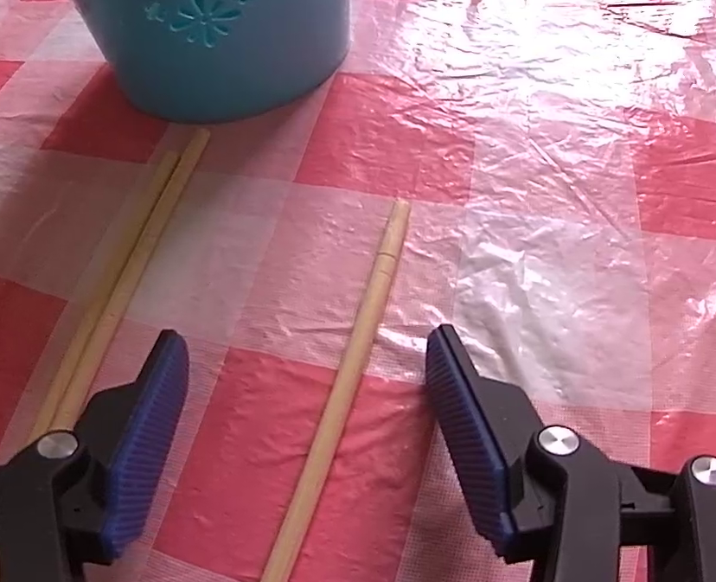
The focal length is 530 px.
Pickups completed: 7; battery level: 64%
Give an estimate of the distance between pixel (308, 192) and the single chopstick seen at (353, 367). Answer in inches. roughly 2.3 inches
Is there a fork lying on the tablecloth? No, there isn't.
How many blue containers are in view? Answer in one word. One
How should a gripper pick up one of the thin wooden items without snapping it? Close the fingers gently around the middle of its length and lift it straight up.
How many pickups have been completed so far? So far, 7 pickups have been completed.
